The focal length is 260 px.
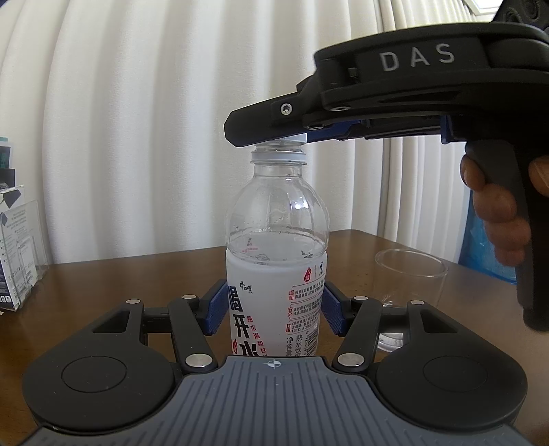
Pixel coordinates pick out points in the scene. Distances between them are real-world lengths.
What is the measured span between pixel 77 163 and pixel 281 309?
464 mm

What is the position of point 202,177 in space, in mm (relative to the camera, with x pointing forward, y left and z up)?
(497, 147, 98)

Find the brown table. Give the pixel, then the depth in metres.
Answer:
(120, 285), 0.319 metres

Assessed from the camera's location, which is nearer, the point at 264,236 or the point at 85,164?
the point at 264,236

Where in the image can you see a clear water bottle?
(275, 240)

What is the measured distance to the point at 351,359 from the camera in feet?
0.20

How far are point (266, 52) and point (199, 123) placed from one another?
239mm

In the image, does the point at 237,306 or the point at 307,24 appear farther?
the point at 307,24

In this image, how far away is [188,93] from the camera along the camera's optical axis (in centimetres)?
43.1

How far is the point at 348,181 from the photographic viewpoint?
668 millimetres

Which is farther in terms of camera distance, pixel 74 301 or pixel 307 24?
pixel 307 24

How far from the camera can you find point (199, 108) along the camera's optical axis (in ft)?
1.49

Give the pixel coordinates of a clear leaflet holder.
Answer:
[21, 254]

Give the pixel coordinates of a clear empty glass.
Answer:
(410, 285)

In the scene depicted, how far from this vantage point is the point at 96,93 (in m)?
0.34

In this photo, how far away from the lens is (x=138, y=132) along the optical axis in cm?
41.2

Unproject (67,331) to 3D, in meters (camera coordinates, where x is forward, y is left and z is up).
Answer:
(0.196, 0.231, -0.116)

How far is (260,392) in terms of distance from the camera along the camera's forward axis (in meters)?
0.05

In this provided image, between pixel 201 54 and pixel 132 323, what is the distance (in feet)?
1.74

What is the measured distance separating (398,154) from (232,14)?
1.945ft

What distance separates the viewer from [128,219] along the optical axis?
1.417 feet
